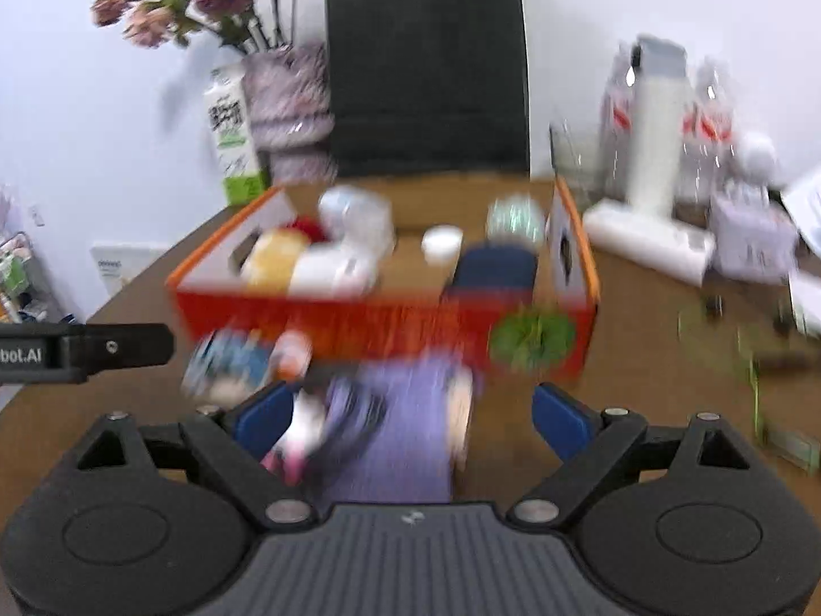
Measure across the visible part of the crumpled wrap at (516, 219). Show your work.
Physical span ≈ 6.2 cm
Edges: (487, 211), (545, 228)
Apparent span = √((545 − 487)² + (228 − 211)²) = 60 px
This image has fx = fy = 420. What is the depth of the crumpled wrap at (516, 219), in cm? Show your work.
Depth = focal length × physical span / apparent span = 420 × 6.2 / 60 = 43.4 cm
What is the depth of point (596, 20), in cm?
44.5
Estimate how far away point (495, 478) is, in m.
0.221
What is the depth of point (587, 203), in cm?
48.6
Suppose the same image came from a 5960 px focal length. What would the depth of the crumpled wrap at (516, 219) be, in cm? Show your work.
Depth = focal length × physical span / apparent span = 5960 × 6.2 / 60 = 615.9 cm
